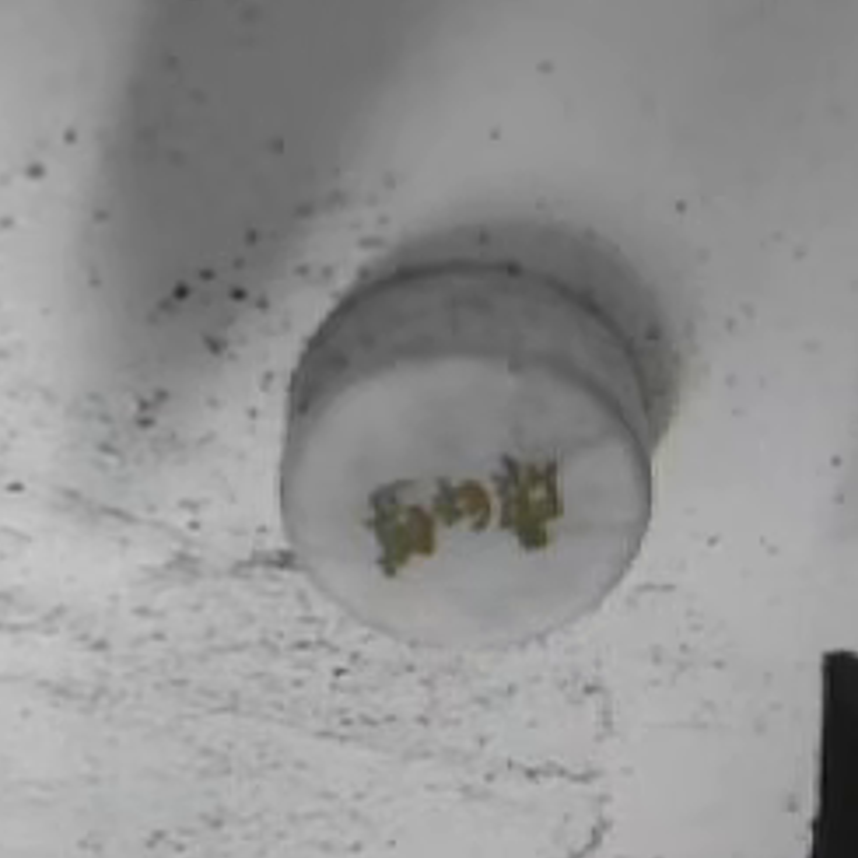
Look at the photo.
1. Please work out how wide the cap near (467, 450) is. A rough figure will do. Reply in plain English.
Probably around 3 centimetres.
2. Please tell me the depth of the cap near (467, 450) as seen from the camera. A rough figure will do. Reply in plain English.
Roughly 13 centimetres.
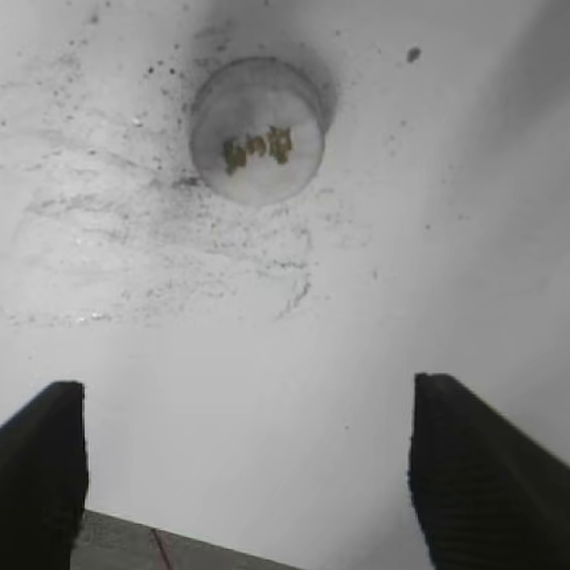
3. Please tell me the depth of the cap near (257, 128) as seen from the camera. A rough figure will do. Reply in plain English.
Roughly 13 centimetres.
